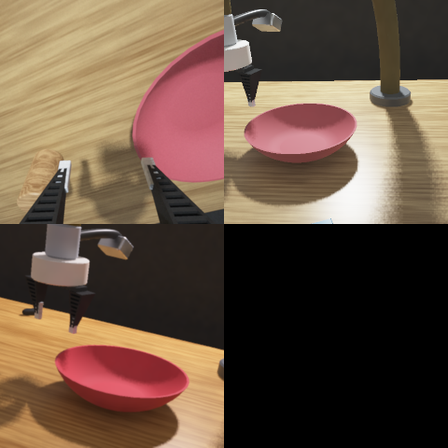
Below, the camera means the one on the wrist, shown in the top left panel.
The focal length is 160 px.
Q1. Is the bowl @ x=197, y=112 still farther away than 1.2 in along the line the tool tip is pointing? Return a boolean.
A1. True

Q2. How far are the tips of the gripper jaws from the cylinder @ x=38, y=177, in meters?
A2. About 0.090 m.

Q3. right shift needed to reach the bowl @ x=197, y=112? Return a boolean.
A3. True

